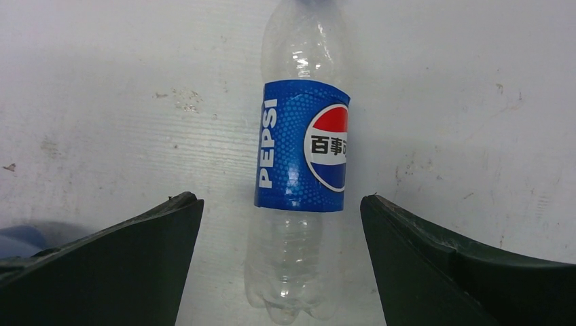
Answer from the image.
1. Starting from the blue label, which way in the image do you go to reach the bottle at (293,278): up or down?
down
2. Does the blue label come in wider than 0.1 m? Yes or no?
No
